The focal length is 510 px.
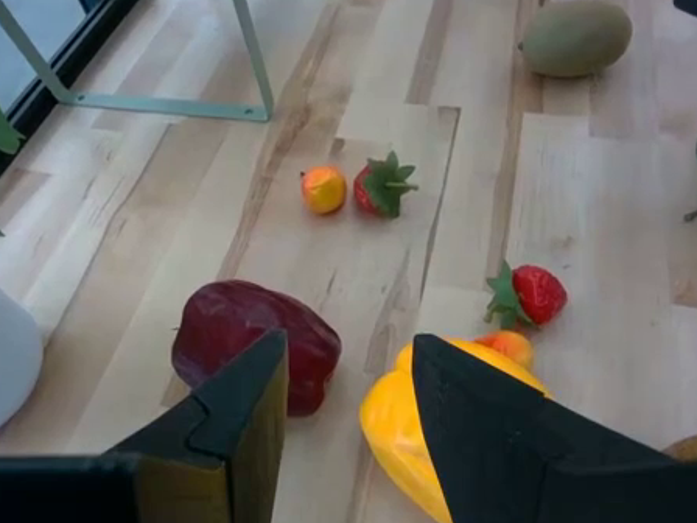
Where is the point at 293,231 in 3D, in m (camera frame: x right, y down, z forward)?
(-0.038, -0.020, 0.337)

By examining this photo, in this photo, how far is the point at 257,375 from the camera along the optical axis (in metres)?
0.08

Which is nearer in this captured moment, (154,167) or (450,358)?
(450,358)

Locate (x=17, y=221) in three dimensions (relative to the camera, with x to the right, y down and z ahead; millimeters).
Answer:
(-256, -31, 367)

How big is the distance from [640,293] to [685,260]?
0.117 ft

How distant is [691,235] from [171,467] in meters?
0.34

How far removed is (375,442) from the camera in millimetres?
209

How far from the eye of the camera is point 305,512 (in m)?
0.24

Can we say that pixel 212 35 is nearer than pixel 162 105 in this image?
No

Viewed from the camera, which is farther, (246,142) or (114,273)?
(246,142)

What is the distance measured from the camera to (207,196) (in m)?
0.36

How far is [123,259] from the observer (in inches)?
13.30

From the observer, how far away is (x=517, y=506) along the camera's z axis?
6.6cm

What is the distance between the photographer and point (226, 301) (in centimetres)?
24.3

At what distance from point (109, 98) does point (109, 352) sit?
10.01 inches

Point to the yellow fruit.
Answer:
(417, 431)

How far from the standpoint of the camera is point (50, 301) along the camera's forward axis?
1.064 feet

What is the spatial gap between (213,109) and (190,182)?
79 millimetres

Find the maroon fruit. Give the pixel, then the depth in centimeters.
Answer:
(234, 318), 23.7 centimeters
